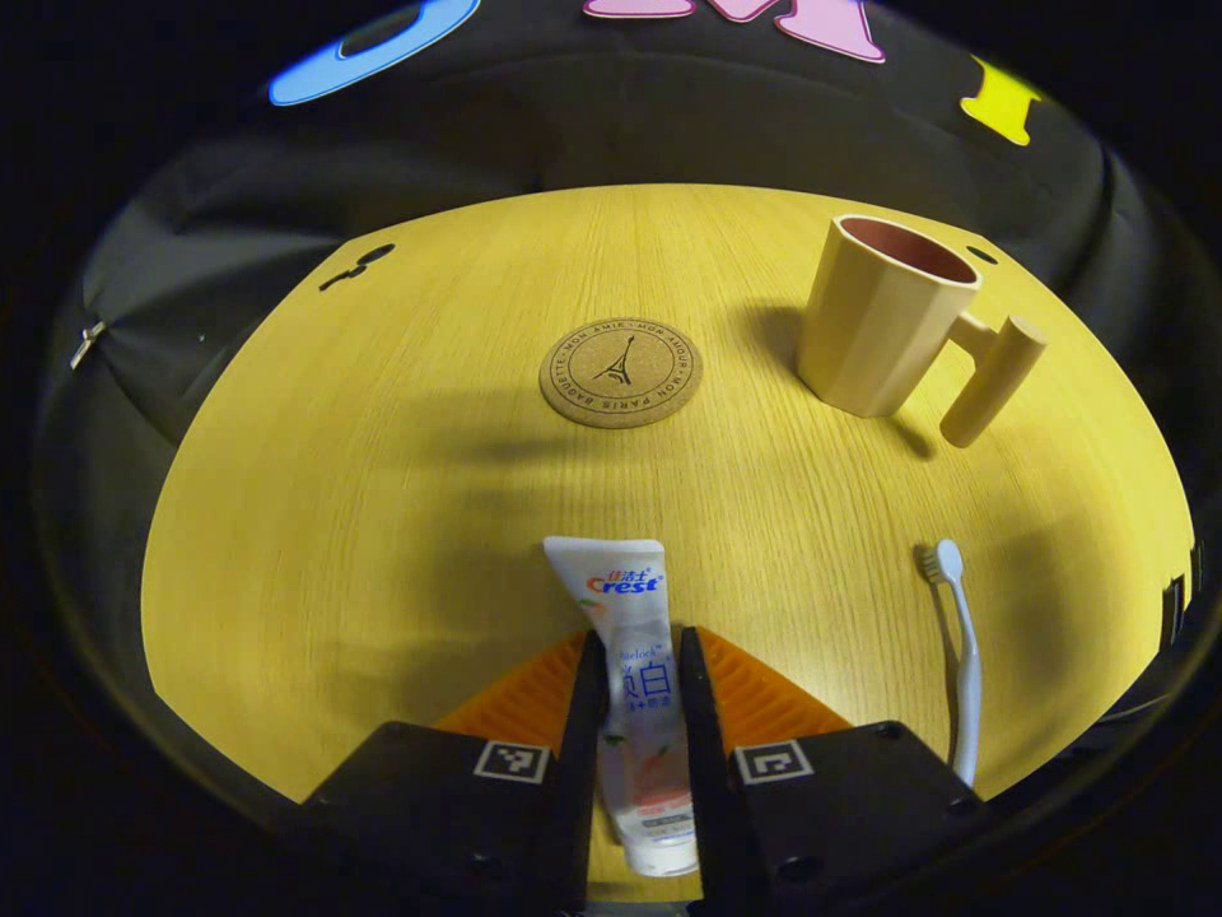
range the round cork coaster at (624, 364) to the beige cup at (895, 284) ... 14.8 centimetres
the white toothpaste tube at (612, 571)/the round cork coaster at (624, 364) farther from lens ... the round cork coaster
the white toothbrush at (941, 564) depth (from camera) ... 14.0 centimetres
estimated 3D distance, the white toothpaste tube at (612, 571) to the white toothbrush at (941, 564) ... 14.2 centimetres
the round cork coaster at (624, 364) width, estimated ... 8.9 centimetres
